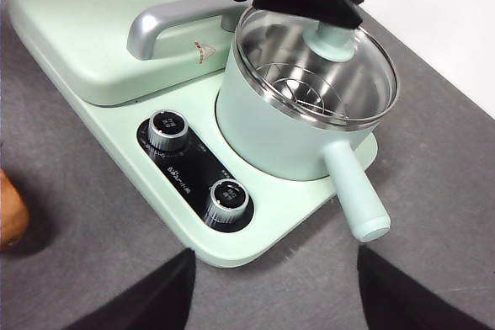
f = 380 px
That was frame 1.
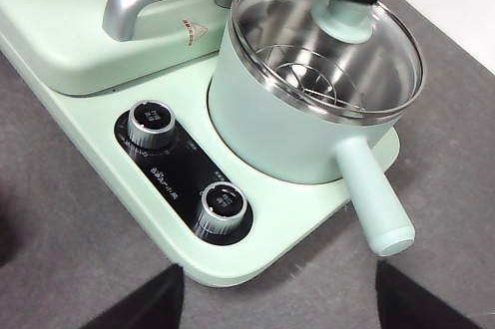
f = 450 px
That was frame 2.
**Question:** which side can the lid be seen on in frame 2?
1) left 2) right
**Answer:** 2)

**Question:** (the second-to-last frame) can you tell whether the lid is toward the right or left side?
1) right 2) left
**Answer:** 1)

